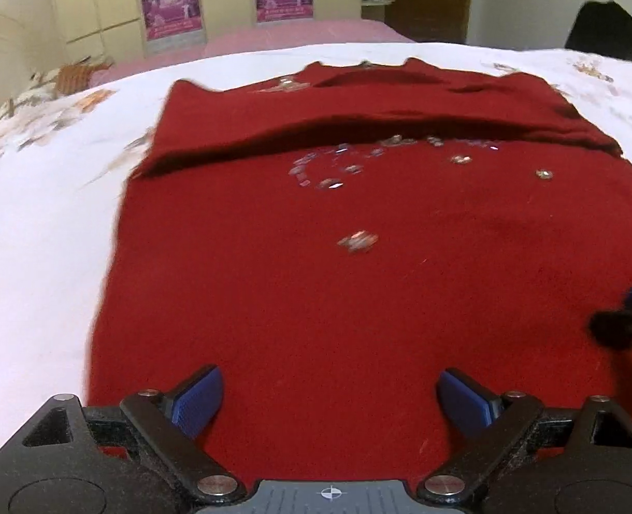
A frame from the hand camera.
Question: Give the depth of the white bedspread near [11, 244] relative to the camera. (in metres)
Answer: 0.226 metres

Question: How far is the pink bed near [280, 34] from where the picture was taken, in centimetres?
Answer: 163.6 centimetres

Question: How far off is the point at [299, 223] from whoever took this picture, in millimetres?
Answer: 209 millimetres

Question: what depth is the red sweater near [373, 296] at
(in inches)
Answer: 6.7 inches

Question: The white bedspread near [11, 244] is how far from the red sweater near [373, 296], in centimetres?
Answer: 26.6 centimetres

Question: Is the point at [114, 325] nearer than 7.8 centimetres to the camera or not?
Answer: no

